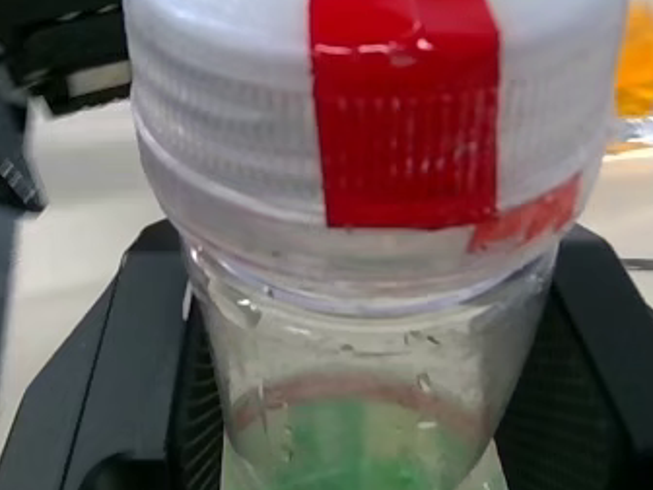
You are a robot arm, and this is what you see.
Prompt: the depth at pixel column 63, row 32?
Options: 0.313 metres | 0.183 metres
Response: 0.183 metres

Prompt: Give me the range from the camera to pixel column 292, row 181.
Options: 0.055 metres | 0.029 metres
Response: 0.055 metres

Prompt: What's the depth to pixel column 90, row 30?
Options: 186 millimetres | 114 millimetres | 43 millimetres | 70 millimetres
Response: 186 millimetres

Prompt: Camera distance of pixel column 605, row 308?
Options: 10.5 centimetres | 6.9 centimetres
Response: 6.9 centimetres

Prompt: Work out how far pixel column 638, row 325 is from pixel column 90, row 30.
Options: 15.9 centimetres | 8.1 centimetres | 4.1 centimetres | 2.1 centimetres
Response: 15.9 centimetres

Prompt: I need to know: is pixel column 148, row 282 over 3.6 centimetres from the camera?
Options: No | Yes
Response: Yes

